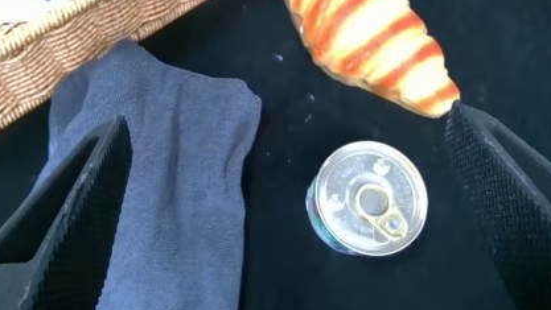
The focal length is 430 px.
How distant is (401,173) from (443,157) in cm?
6.5

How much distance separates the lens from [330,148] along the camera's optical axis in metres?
0.292

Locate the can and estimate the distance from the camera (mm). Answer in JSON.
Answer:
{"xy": [370, 199], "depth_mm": 250}

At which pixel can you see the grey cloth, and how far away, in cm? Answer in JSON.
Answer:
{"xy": [163, 193], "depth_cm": 24.7}

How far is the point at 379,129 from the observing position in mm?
301

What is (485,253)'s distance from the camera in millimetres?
287

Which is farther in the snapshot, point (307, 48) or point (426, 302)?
point (307, 48)

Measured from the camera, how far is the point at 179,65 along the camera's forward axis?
0.293m

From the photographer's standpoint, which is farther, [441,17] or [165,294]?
[441,17]

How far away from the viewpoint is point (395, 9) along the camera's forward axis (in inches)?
11.31

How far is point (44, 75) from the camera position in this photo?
9.89 inches

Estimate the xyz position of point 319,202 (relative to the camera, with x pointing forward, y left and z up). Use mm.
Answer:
(244, -24, -27)

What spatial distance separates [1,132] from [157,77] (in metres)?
0.105

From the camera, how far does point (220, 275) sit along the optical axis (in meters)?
0.246

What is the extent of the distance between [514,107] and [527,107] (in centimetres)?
1.1

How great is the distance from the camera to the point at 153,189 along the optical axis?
0.803 feet

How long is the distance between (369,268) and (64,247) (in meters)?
0.223

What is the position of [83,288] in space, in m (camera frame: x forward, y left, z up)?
(0.089, 0.040, -0.028)

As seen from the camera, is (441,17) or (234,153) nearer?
(234,153)
